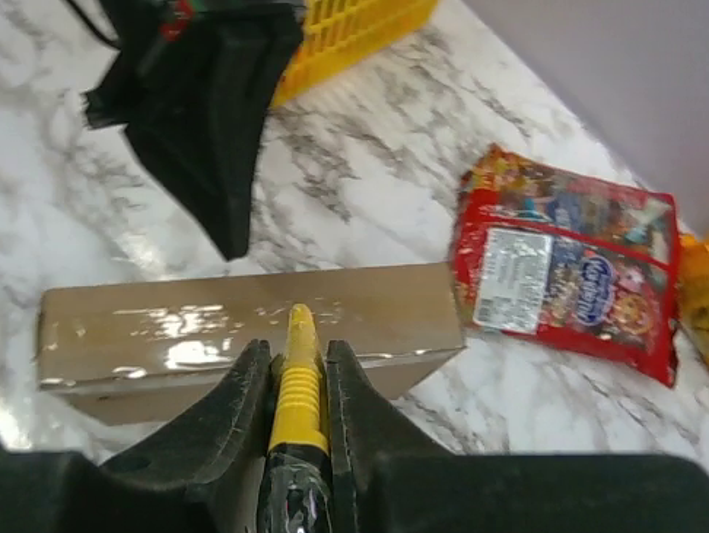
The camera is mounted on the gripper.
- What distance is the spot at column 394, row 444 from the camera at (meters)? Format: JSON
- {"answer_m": 0.081}
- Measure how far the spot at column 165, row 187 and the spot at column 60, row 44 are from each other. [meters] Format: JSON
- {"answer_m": 0.457}
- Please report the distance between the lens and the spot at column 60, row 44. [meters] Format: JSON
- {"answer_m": 0.632}
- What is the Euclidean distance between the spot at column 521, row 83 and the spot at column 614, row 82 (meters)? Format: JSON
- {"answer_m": 0.109}
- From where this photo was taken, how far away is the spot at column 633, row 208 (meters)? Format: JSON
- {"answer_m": 0.606}
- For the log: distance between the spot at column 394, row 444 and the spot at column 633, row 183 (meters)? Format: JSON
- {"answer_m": 0.702}
